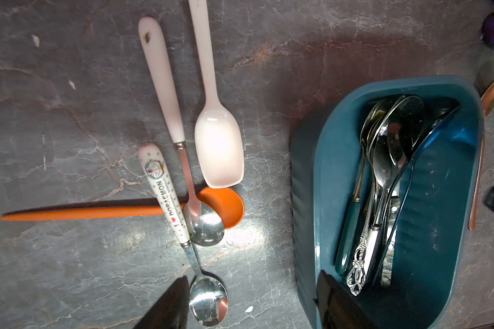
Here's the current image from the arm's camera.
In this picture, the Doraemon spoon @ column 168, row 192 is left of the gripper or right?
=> Left for the Doraemon spoon @ column 168, row 192.
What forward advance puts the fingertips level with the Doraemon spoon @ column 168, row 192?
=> Still 6.8cm.
